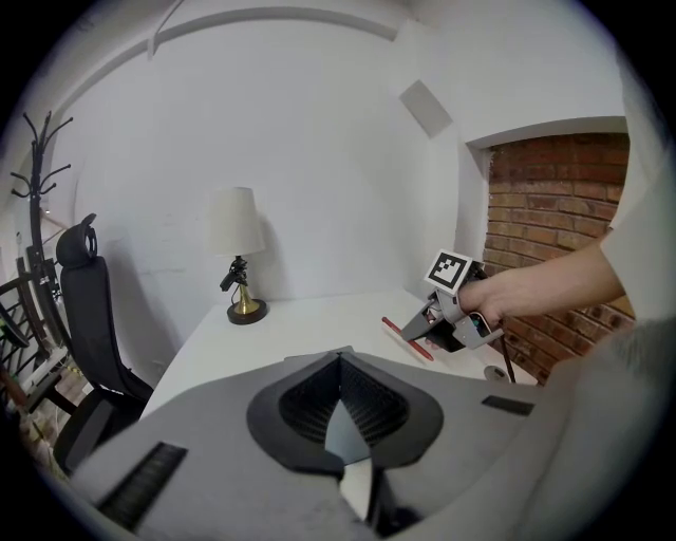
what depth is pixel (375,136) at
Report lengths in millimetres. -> I'd estimate 520 millimeters.
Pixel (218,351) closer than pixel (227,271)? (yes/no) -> Yes.
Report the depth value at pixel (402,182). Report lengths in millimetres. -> I'd say 598 millimeters.
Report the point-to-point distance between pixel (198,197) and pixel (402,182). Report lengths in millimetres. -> It's about 796 millimeters.
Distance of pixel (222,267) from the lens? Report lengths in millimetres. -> Somewhere near 514 millimeters.
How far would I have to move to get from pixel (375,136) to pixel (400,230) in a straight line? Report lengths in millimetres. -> 406 millimeters
